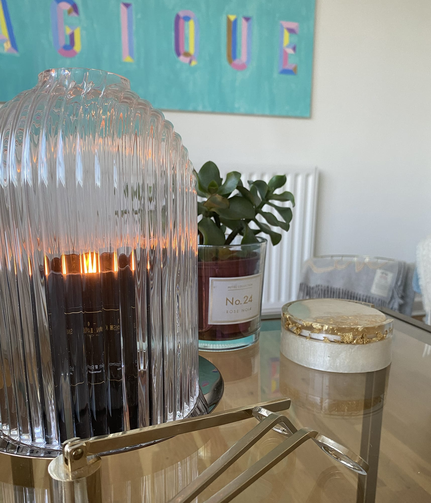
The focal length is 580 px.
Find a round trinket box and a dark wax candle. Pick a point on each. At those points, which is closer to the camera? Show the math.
Round trinket box: at (336, 335), depth ≈ 49.7 cm
Dark wax candle: at (76, 343), depth ≈ 38.2 cm
Comparison: 38.2 < 49.7
Closer to the camera: dark wax candle
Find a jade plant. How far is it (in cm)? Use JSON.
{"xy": [239, 207], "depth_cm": 53.5}
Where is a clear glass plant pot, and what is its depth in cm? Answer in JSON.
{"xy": [230, 293], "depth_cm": 53.9}
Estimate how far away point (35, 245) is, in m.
0.369
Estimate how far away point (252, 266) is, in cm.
55.4
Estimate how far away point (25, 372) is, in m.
0.383
